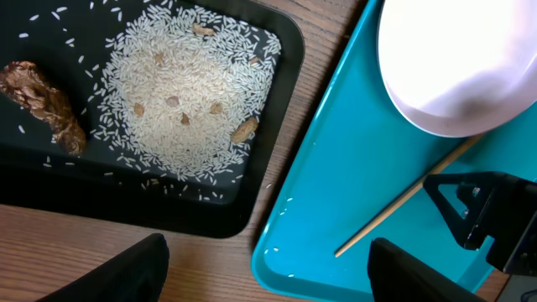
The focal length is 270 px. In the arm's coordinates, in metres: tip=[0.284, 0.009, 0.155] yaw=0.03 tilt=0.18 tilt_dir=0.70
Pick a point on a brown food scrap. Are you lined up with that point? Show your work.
Brown food scrap: at (27, 87)
Where the gripper would land: (242, 130)
Offset right in the image ≈ -0.151 m
Offset up in the image ≈ 0.041 m
Image right, in the arm's axes = (cos(yaw), sin(yaw)) = (cos(0.03), sin(0.03)) = (1.000, 0.030)
Image up, in the arm's axes = (-sin(yaw), cos(yaw)) = (-0.030, 1.000)
Move = offset right × image right + offset up × image up = -0.151 × (1.000, 0.030) + 0.041 × (-0.030, 1.000) = (-0.152, 0.036) m
Target = tip + move = (0.284, 0.009) + (-0.152, 0.036) = (0.132, 0.045) m
Distance to move = √((-0.152)² + 0.036²) = 0.156 m
Lined up (within 0.02 m)? 0.156 ≥ 0.02, so no
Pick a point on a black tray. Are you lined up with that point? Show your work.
Black tray: at (62, 189)
Where the gripper would land: (242, 130)
Offset right in the image ≈ -0.156 m
Offset up in the image ≈ -0.047 m
Image right, in the arm's axes = (cos(yaw), sin(yaw)) = (cos(0.03), sin(0.03)) = (1.000, 0.030)
Image up, in the arm's axes = (-sin(yaw), cos(yaw)) = (-0.030, 1.000)
Move = offset right × image right + offset up × image up = -0.156 × (1.000, 0.030) + (-0.047) × (-0.030, 1.000) = (-0.155, -0.052) m
Target = tip + move = (0.284, 0.009) + (-0.155, -0.052) = (0.129, -0.043) m
Distance to move = √((-0.155)² + (-0.052)²) = 0.163 m
Lined up (within 0.02 m)? 0.163 ≥ 0.02, so no
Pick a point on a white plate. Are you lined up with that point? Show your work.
White plate: at (459, 67)
Where the gripper would land: (242, 130)
Offset right in the image ≈ 0.200 m
Offset up in the image ≈ 0.056 m
Image right, in the arm's axes = (cos(yaw), sin(yaw)) = (cos(0.03), sin(0.03)) = (1.000, 0.030)
Image up, in the arm's axes = (-sin(yaw), cos(yaw)) = (-0.030, 1.000)
Move = offset right × image right + offset up × image up = 0.200 × (1.000, 0.030) + 0.056 × (-0.030, 1.000) = (0.198, 0.062) m
Target = tip + move = (0.284, 0.009) + (0.198, 0.062) = (0.482, 0.071) m
Distance to move = √(0.198² + 0.062²) = 0.207 m
Lined up (within 0.02 m)? 0.207 ≥ 0.02, so no
